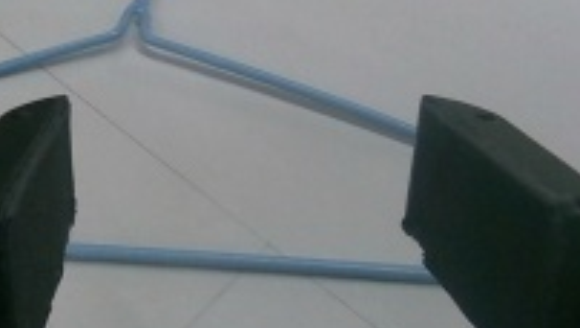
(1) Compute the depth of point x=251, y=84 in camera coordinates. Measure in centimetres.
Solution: 24.5
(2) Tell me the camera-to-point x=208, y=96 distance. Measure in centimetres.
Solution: 24.0
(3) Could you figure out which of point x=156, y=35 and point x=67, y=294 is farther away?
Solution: point x=156, y=35
